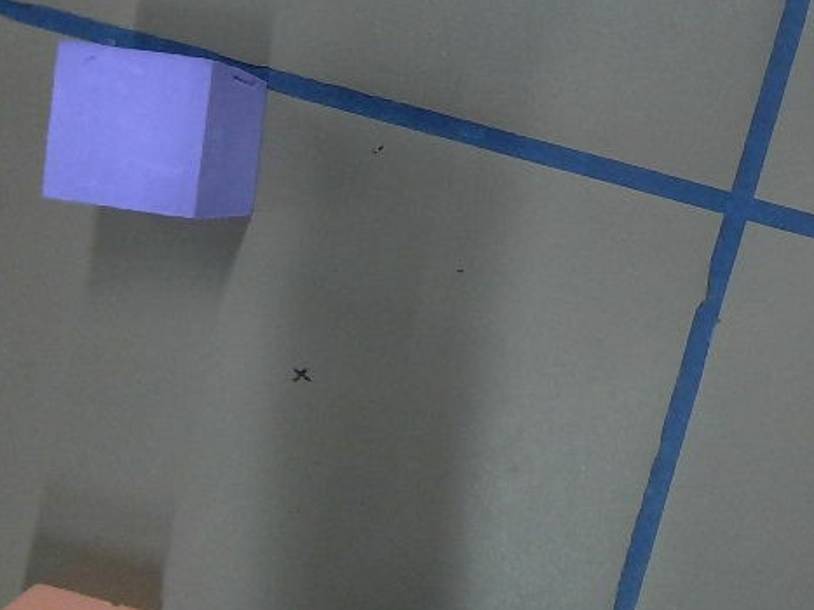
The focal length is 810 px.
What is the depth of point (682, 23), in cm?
34.9
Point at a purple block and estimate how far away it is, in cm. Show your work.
Position in the image: (154, 133)
Endpoints: (144, 209), (165, 54)
Size in the image = √((165 − 144)² + (209 − 54)²) = 156 px
Real size ≈ 5.8 cm
Depth = focal length × real size / size in the image = 810 × 5.8 / 156 = 30.1 cm
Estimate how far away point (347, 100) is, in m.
0.355
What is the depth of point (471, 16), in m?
0.352
